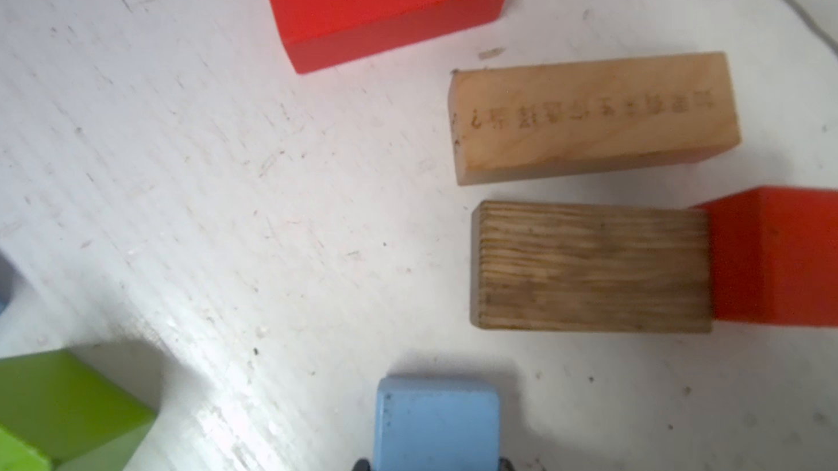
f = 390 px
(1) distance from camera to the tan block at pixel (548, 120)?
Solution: About 9.8 centimetres from the camera.
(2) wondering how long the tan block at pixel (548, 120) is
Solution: Looks like 7.6 centimetres.
